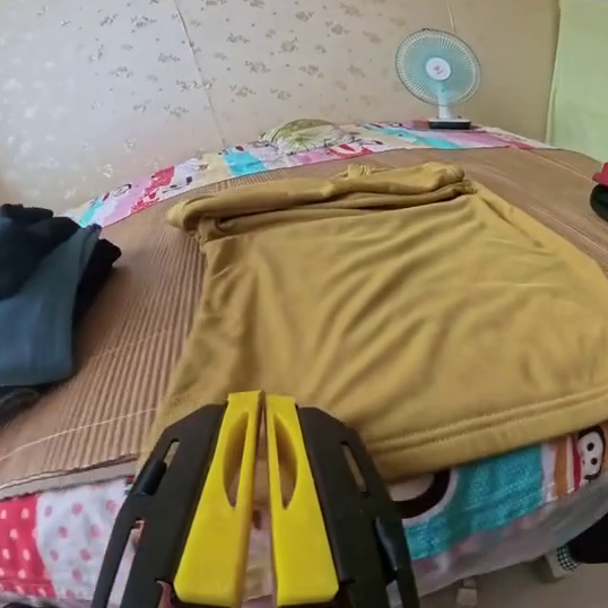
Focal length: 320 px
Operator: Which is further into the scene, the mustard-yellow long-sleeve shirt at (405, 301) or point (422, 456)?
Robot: mustard-yellow long-sleeve shirt at (405, 301)
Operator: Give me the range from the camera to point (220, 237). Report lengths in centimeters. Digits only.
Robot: 48.9
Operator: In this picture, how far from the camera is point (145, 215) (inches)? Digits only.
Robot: 34.0
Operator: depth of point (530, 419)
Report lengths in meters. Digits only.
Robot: 0.187
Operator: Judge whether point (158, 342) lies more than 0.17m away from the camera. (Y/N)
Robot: Y
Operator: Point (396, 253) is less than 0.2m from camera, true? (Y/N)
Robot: N
